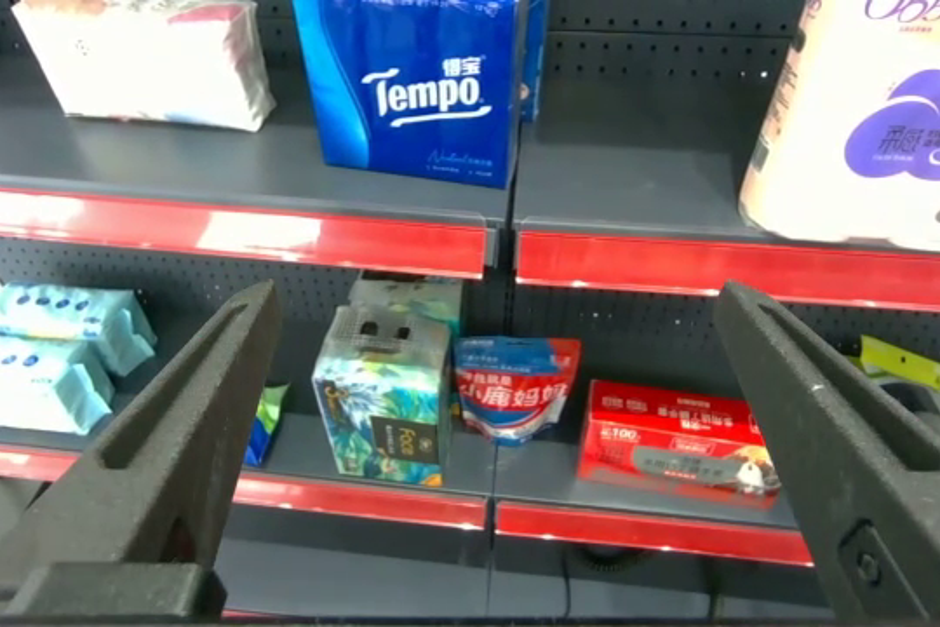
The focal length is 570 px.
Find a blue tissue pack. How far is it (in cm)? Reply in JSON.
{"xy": [411, 60], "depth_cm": 40.7}
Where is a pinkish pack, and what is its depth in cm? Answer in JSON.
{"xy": [883, 164], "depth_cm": 37.1}
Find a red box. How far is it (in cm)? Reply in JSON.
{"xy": [674, 443], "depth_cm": 64.6}
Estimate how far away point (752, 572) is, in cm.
102.4
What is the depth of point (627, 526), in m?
0.69
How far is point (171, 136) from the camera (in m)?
0.52
